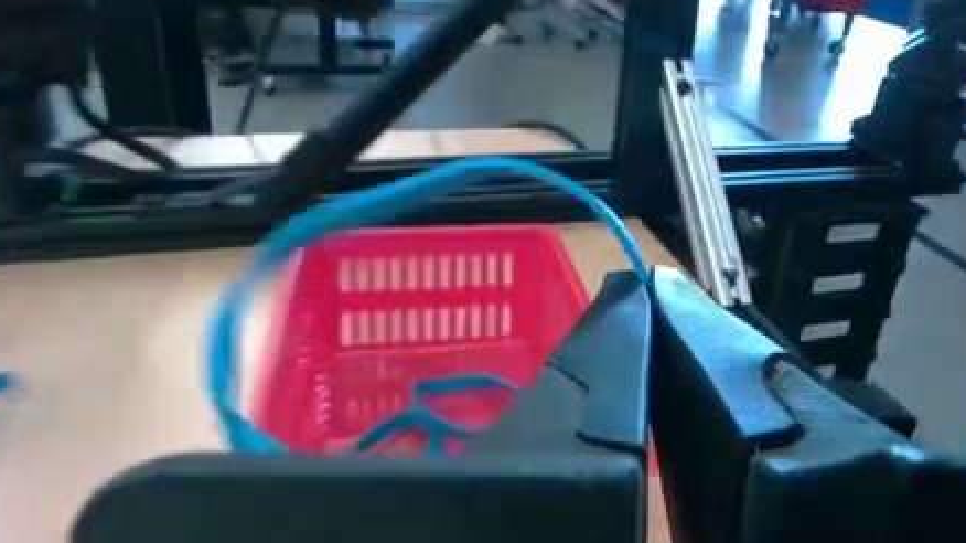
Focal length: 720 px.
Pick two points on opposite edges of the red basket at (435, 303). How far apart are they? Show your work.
Actual size ≈ 12.2 cm
Edges: (266, 369), (569, 261)
Size in pixels = sqrt((569 - 266)^2 + (369 - 261)^2) = 322 px
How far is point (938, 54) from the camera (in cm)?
50.2
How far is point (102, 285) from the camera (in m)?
0.35
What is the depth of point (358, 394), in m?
0.29
